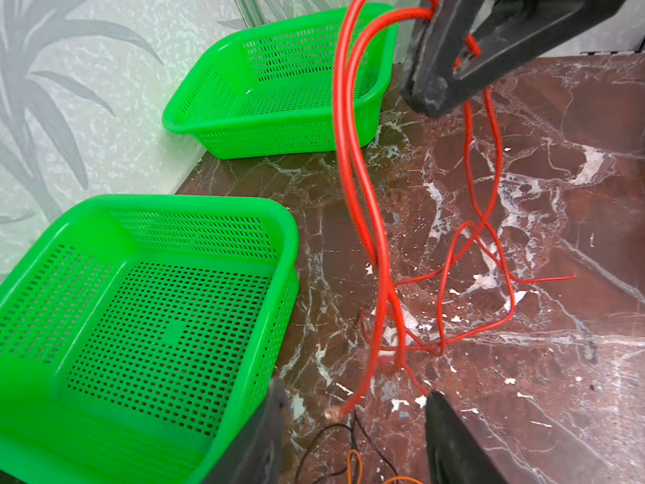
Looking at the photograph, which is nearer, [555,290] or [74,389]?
[555,290]

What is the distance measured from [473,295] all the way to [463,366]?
69 mm

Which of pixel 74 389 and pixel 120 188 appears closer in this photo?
pixel 74 389

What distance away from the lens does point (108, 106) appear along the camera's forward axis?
50.5cm

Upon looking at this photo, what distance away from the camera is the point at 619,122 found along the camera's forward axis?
343 millimetres

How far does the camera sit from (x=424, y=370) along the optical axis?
0.287 metres

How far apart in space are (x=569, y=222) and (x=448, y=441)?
0.346 m

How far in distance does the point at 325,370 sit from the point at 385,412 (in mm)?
72

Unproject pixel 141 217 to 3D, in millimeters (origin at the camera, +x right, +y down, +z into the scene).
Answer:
(-236, -31, 430)

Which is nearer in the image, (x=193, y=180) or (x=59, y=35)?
(x=59, y=35)

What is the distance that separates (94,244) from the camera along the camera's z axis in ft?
1.542

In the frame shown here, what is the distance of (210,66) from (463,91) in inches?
23.85

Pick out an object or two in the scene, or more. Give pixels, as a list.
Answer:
- red cable [345, 156]

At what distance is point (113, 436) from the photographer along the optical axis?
33.4 cm

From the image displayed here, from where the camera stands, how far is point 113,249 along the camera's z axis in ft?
1.595

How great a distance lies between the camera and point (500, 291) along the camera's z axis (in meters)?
0.297

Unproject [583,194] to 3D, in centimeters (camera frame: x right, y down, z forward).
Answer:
(30.1, -5.1, 31.4)

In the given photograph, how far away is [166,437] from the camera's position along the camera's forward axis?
0.337m
